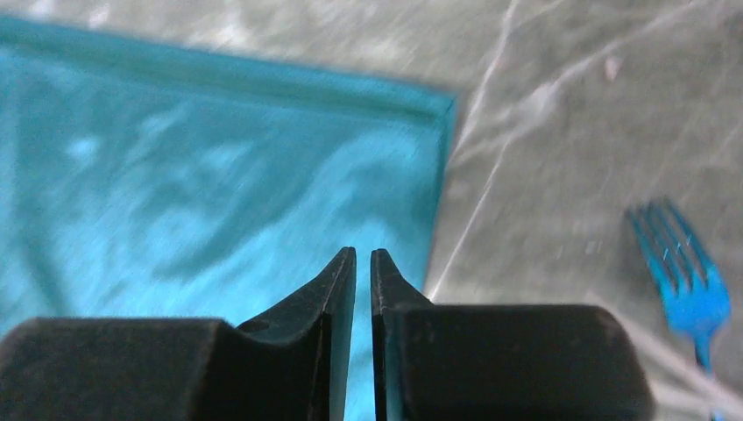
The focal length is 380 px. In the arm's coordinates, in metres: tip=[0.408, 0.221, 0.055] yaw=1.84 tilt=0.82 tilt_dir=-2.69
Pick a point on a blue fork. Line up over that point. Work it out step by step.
Blue fork: at (689, 282)
Spot straight below the gripper: (383, 240)
Gap right in the image ≈ 0.131 m
Gap up in the image ≈ -0.012 m
Image right, in the arm's axes = (cos(yaw), sin(yaw)) = (cos(1.84), sin(1.84)) = (-0.266, 0.964)
Image up, in the arm's axes = (-sin(yaw), cos(yaw)) = (-0.964, -0.266)
Move = gap right × image right + gap up × image up = 0.131 × (-0.266, 0.964) + (-0.012) × (-0.964, -0.266) = (-0.023, 0.129) m
Target = tip + move = (0.408, 0.221) + (-0.023, 0.129) = (0.385, 0.350) m
Distance to move = √((-0.023)² + 0.129²) = 0.131 m
Lined up before moving (within 0.02 m)? 0.131 ≥ 0.02, so no
